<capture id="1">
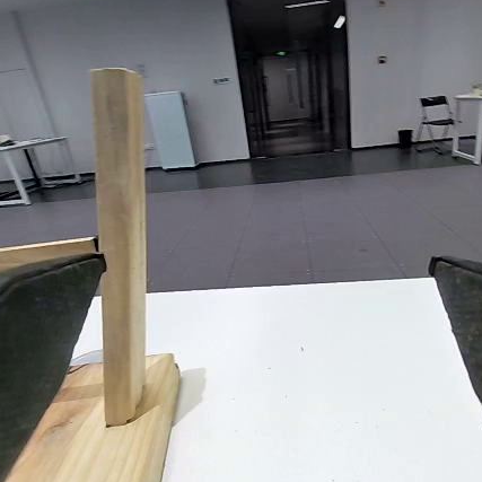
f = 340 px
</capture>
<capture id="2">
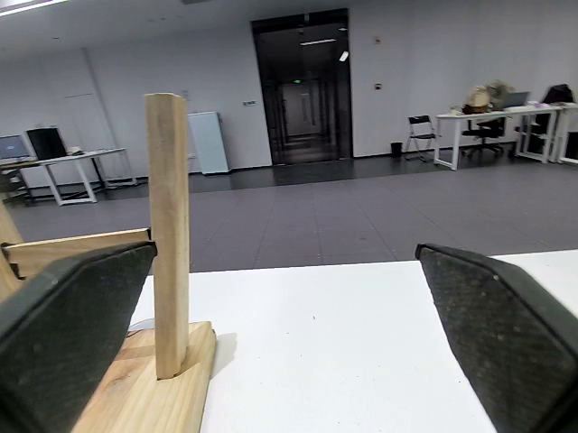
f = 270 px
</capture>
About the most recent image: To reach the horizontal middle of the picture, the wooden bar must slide right.
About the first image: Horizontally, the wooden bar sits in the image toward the left.
